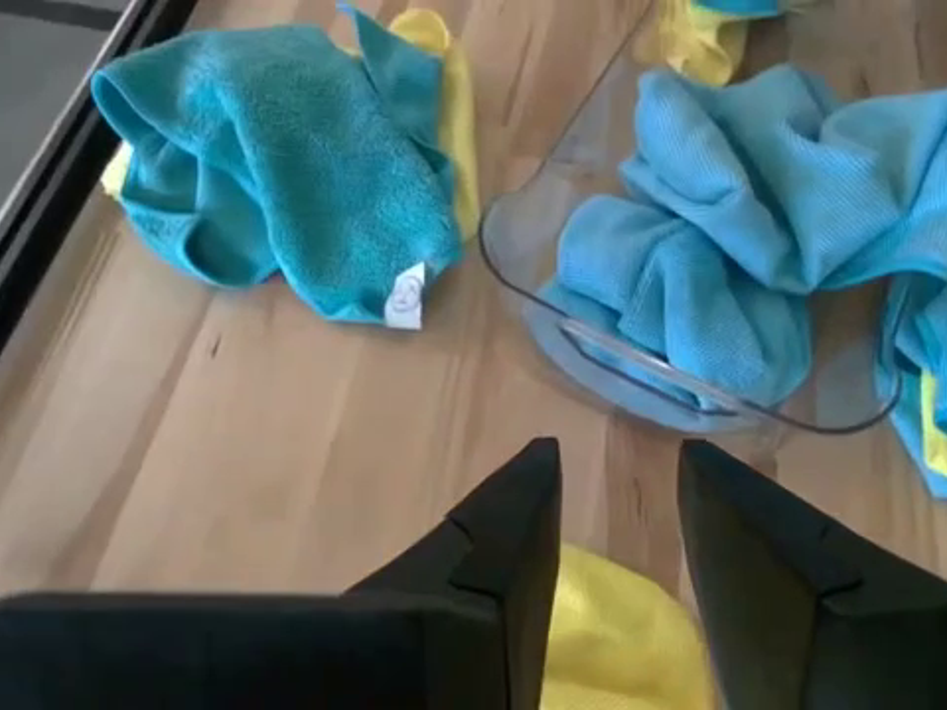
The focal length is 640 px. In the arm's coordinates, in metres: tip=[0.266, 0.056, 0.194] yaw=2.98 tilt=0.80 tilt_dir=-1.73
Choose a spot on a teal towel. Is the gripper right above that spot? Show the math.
Teal towel: pixel (291, 176)
Where the gripper would land: (592, 590)
Gap right in the image ≈ -0.155 m
Gap up in the image ≈ 0.199 m
Image right, in the arm's axes = (cos(yaw), sin(yaw)) = (cos(2.98), sin(2.98)) = (-0.987, 0.161)
Image up, in the arm's axes = (-sin(yaw), cos(yaw)) = (-0.161, -0.987)
Move = gap right × image right + gap up × image up = -0.155 × (-0.987, 0.161) + 0.199 × (-0.161, -0.987) = (0.121, -0.221) m
New position = tip + move = (0.266, 0.056) + (0.121, -0.221) = (0.387, -0.165) m
Distance to move = √(0.121² + (-0.221)²) = 0.252 m
Lined up (within 0.02 m)? 0.252 ≥ 0.02, so no
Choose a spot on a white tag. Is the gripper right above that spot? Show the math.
White tag: pixel (403, 304)
Where the gripper would land: (592, 590)
Gap right in the image ≈ -0.096 m
Gap up in the image ≈ 0.138 m
Image right, in the arm's axes = (cos(yaw), sin(yaw)) = (cos(2.98), sin(2.98)) = (-0.987, 0.161)
Image up, in the arm's axes = (-sin(yaw), cos(yaw)) = (-0.161, -0.987)
Move = gap right × image right + gap up × image up = -0.096 × (-0.987, 0.161) + 0.138 × (-0.161, -0.987) = (0.073, -0.152) m
New position = tip + move = (0.266, 0.056) + (0.073, -0.152) = (0.339, -0.096) m
Distance to move = √(0.073² + (-0.152)²) = 0.169 m
Lined up (within 0.02 m)? 0.169 ≥ 0.02, so no
